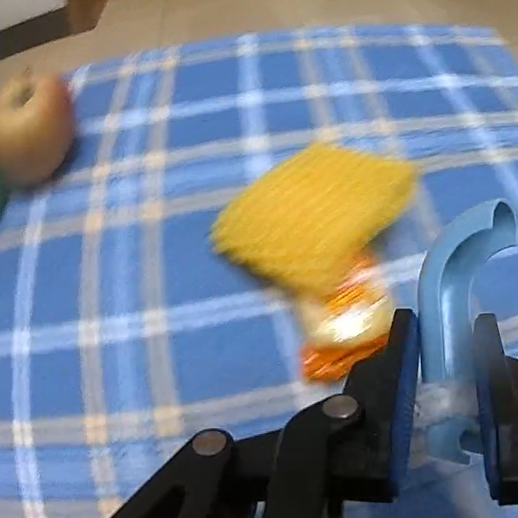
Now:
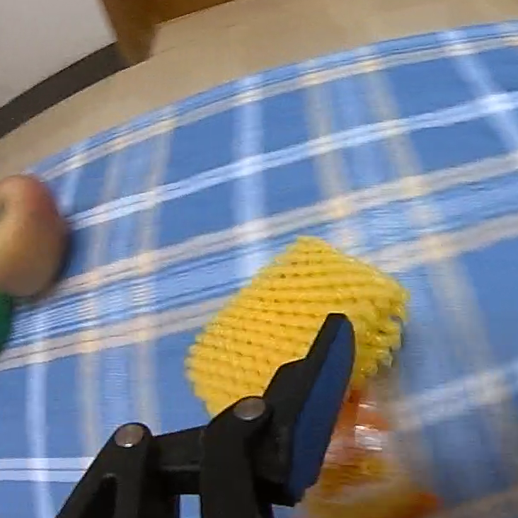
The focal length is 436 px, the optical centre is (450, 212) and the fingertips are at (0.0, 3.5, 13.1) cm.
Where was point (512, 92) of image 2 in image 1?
[460, 75]
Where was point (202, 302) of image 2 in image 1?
[212, 192]
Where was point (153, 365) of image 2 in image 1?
[162, 240]
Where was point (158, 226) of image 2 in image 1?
[166, 135]
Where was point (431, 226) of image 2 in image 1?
[399, 154]
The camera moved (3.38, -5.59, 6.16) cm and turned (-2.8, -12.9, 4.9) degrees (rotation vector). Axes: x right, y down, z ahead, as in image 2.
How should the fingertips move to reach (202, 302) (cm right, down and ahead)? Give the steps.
In image 1: (212, 192)
Lens distortion: large, but it mostly cancels out here
Without the rotation = (212, 192) rotated by (2.8, 12.9, -4.9) degrees = (325, 188)
Disparity in x = 325 - 202 = 123 px
Pixels from centre = 325 - 450 = -125 px
Depth = (focal length · move right - pixels from centre · move ahead) / disparity = (436 · 3.38 - (-125) · 6.16) / 123 = (1473.68 - (-770)) / 123 = 2243.68 / 123 = 18.2 cm
Right of the camera ≈ -12.0 cm
Down from the camera ≈ 4.3 cm
From the fingertips = (right, down, depth) - fingertips = (-12.0, 4.3, 18.2) - (0.0, 3.5, 13.1) = (-12.0, 0.8, 5.1) cm
Would the fingertips close on that exact spot? no
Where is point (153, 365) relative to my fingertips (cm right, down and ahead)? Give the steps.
In image 1: (162, 240)
Lens distortion: too large to triangulate
Depth ≈ 15.6 cm
Right of the camera ≈ -13.6 cm
Down from the camera ≈ 7.0 cm
From the fingertips = (right, down, depth) - fingertips = (-13.6, 7.0, 15.6) - (0.0, 3.5, 13.1) = (-13.6, 3.5, 2.5) cm
Would the fingertips close on that exact spot? no
